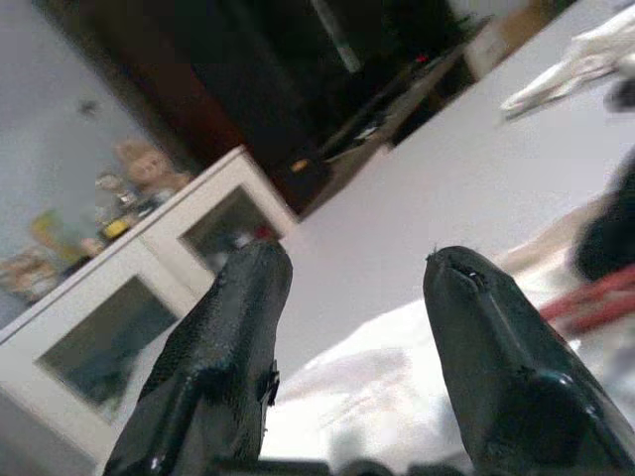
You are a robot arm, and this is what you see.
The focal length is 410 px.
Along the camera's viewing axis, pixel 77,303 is 82.0 cm out.
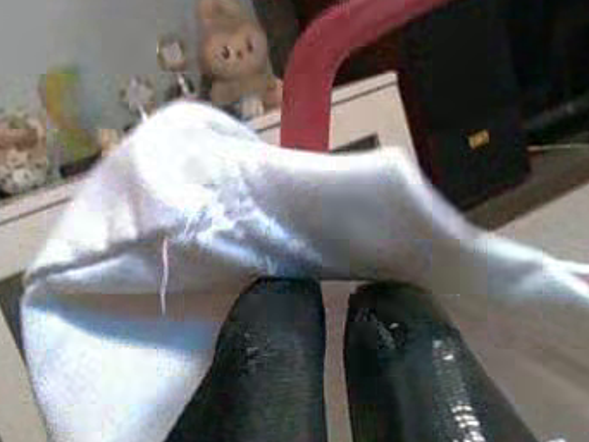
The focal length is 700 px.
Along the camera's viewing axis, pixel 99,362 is 10.6 cm out.
